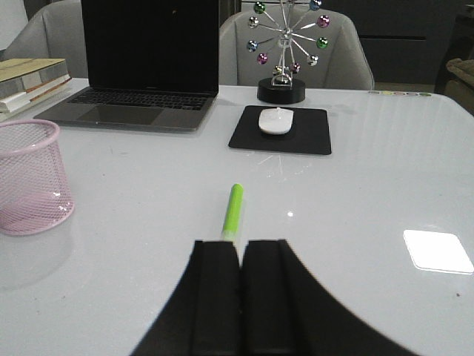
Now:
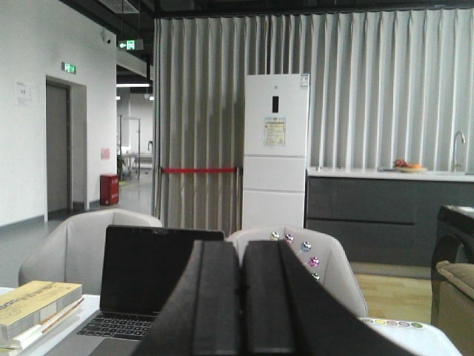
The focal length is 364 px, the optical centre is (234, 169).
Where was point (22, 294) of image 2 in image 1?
[1, 66]
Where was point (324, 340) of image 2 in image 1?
on the gripper
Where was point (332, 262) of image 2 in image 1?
[340, 39]
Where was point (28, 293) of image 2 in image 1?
[7, 66]
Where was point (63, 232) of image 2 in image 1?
[39, 22]
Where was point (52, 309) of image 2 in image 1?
[35, 79]
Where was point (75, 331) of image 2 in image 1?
[65, 100]
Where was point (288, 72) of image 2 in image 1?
out of view
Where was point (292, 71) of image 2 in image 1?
out of view
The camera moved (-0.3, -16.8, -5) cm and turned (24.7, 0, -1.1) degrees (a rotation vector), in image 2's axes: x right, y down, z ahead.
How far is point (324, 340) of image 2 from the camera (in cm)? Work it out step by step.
In image 1: it moves with the camera, so can't triangulate
Depth by eye ~ 7.2 cm
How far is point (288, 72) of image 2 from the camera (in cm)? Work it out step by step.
In image 1: out of view, so can't triangulate
Depth by eye ~ 400.2 cm
